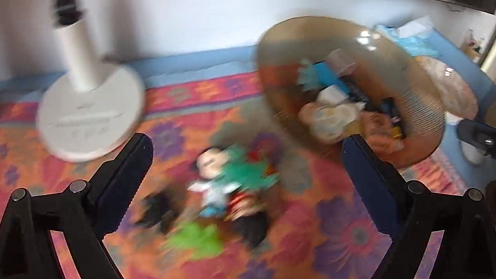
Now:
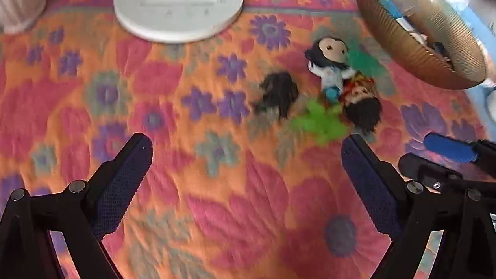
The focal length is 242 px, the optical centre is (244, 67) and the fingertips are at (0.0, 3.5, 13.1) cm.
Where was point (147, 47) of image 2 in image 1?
[60, 165]
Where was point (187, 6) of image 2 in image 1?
[89, 124]
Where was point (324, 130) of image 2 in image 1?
[199, 247]
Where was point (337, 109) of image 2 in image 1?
[211, 229]
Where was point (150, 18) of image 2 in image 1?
[60, 138]
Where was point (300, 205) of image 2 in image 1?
out of view
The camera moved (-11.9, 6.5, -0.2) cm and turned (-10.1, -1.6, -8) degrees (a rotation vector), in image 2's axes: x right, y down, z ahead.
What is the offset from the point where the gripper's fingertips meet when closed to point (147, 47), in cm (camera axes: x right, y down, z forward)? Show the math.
Same point in image 1: (60, 165)
Lens distortion: too large to triangulate
Depth by eye ≈ 22.3 cm
Right of the camera ≈ -9.6 cm
Down from the camera ≈ -2.0 cm
Offset = (right, down, depth) − fingertips = (-9.6, -2.0, 22.3) − (0.0, 3.5, 13.1) = (-9.6, -5.5, 9.2) cm
Between the fingers? no
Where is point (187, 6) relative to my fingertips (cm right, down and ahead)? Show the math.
Same point in image 1: (89, 124)
Lens distortion: too large to triangulate
Depth by eye ≈ 25.0 cm
Right of the camera ≈ -6.1 cm
Down from the camera ≈ -6.6 cm
Offset = (right, down, depth) − fingertips = (-6.1, -6.6, 25.0) − (0.0, 3.5, 13.1) = (-6.1, -10.1, 11.9) cm
Between the fingers? no
